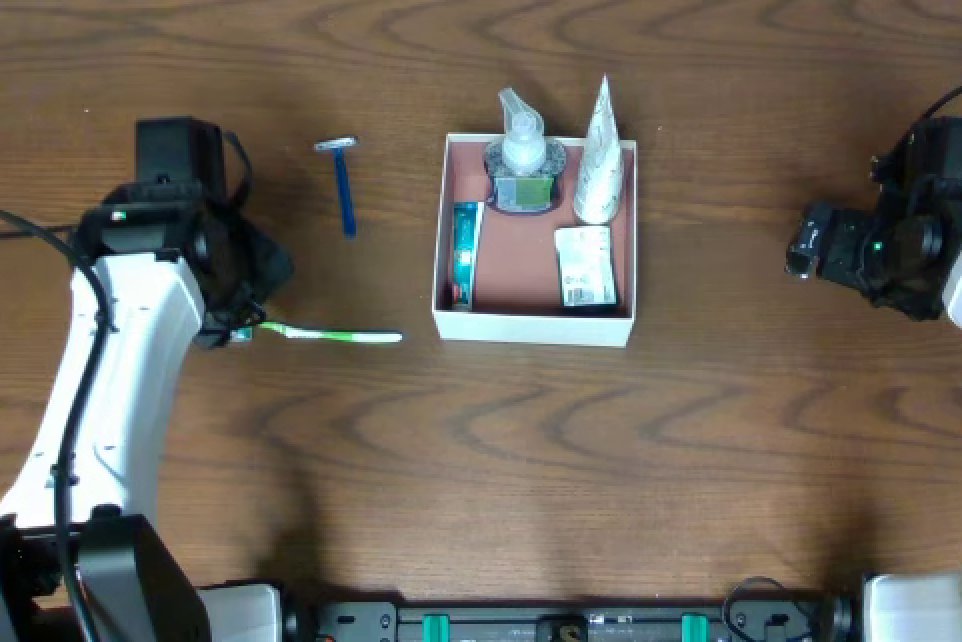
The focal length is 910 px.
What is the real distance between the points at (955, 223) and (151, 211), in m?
0.51
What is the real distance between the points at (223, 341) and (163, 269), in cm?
24.0
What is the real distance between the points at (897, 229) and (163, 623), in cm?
59.6
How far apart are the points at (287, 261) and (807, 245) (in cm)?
44.3
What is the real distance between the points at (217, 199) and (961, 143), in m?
0.54
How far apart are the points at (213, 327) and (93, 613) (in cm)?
34.8
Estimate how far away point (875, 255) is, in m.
0.74
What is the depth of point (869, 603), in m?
0.67
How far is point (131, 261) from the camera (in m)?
0.54
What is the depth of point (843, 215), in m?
0.78
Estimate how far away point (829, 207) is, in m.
0.80
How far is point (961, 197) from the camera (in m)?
0.66
